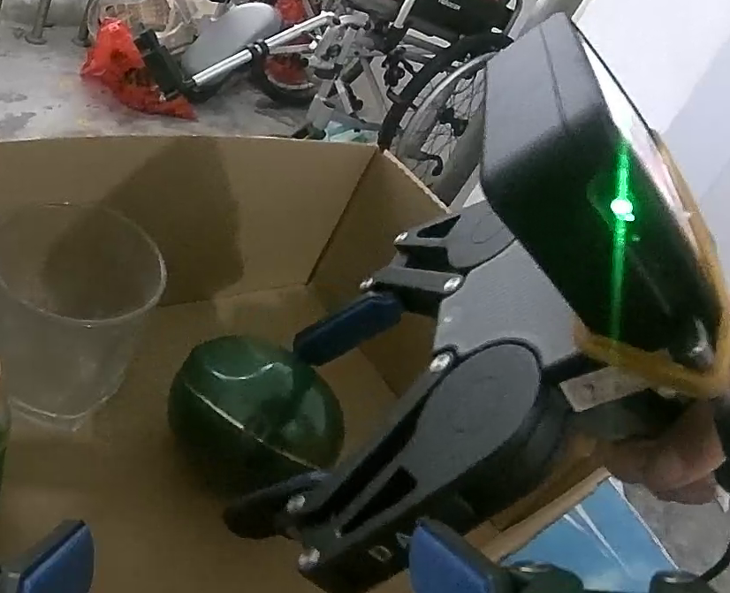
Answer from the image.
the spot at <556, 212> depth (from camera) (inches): 5
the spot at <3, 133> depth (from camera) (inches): 49
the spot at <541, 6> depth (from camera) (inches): 52
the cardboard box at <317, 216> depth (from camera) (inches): 16
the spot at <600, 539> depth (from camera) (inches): 16
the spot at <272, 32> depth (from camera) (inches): 47
